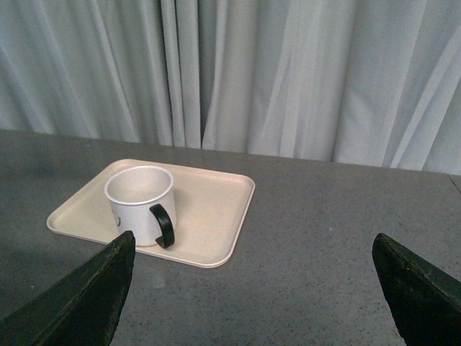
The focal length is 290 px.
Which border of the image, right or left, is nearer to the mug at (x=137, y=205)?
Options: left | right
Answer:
left
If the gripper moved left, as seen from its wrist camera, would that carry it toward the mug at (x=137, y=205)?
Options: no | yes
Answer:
yes
